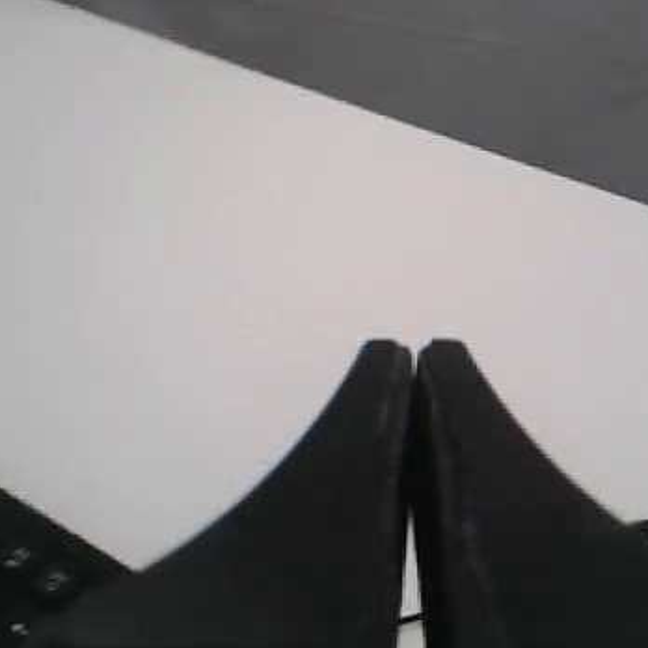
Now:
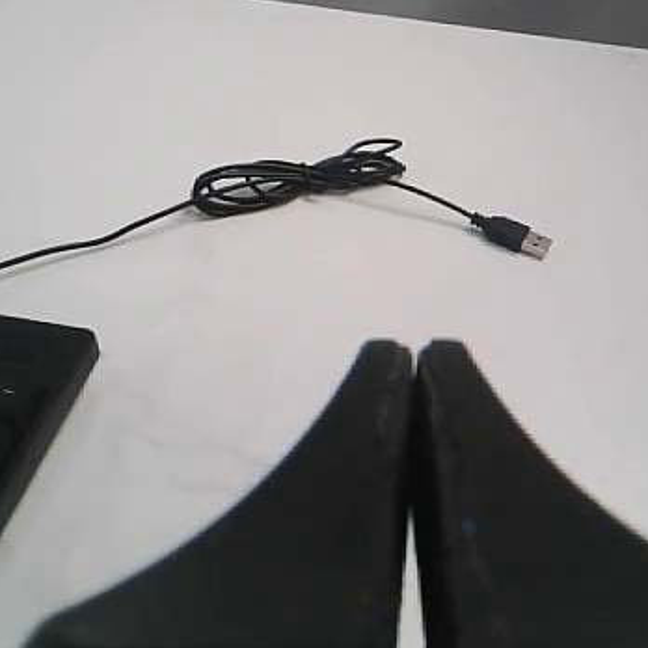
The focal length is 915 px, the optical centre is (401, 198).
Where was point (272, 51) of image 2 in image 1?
out of view
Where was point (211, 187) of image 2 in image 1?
hidden
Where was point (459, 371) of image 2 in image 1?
on the gripper
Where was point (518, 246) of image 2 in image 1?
out of view
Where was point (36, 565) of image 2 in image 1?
out of view
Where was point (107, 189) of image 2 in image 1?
hidden
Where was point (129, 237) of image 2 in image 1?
hidden
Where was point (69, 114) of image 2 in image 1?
hidden
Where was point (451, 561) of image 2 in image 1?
on the gripper
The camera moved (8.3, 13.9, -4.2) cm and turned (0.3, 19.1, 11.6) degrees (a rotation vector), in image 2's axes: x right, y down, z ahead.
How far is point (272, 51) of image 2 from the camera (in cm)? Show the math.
Same point in image 1: out of view, so can't triangulate
Estimated depth ≈ 57.8 cm
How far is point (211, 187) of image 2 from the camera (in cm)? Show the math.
Same point in image 1: hidden, so can't triangulate
Estimated depth ≈ 42.7 cm
